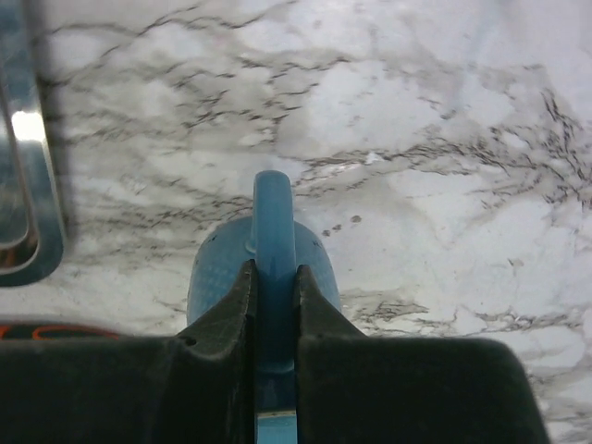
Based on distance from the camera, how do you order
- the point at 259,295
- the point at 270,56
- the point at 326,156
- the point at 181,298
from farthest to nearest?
the point at 181,298, the point at 326,156, the point at 270,56, the point at 259,295

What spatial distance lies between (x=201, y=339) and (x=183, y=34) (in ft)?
0.43

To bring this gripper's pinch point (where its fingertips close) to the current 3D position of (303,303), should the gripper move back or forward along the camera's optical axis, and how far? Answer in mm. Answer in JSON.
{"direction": "back", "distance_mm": 50}

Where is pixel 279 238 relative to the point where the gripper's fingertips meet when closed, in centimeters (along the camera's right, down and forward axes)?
(-0.1, -1.5, -1.7)

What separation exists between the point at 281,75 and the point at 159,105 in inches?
2.24

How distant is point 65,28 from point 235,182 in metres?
0.09

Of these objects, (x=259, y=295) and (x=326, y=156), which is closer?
(x=259, y=295)

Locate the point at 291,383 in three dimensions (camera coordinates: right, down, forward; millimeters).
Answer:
(-2, 50, 113)

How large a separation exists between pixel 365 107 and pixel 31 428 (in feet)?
0.57

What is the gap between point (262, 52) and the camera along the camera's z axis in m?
0.16

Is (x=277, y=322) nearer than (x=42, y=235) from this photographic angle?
Yes

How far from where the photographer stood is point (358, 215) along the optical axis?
0.21m

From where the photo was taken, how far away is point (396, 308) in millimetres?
255

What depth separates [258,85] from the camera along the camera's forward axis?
0.16 m

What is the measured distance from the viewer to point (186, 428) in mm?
49

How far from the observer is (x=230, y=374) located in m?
0.06

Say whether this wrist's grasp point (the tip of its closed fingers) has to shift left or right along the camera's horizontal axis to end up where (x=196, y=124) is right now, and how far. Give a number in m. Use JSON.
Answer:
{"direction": "left", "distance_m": 0.042}

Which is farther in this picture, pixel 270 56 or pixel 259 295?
pixel 270 56

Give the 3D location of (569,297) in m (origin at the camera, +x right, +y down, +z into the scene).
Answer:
(0.206, 0.056, 0.273)

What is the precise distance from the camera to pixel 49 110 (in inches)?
6.24

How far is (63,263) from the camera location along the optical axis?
20.1cm

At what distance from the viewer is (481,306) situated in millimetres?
266

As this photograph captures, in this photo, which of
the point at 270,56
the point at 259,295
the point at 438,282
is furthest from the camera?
the point at 438,282

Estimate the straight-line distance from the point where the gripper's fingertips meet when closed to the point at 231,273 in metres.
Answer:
0.03

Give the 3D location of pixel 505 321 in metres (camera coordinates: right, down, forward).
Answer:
(0.160, 0.075, 0.279)

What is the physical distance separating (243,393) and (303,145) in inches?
5.15

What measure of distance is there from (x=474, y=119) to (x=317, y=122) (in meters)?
0.08
